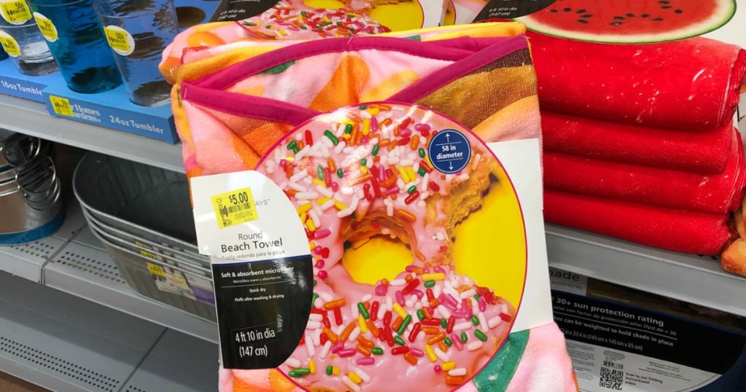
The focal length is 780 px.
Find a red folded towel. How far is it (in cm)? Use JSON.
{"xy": [637, 143], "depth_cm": 69.2}
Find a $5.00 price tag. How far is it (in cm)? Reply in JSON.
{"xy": [234, 208], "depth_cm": 67.3}
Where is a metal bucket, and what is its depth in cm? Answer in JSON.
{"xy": [157, 283], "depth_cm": 102.0}
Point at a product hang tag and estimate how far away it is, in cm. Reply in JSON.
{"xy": [253, 267], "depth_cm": 67.4}
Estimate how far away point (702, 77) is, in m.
0.657
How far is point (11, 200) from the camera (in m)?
1.158
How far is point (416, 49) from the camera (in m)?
0.670
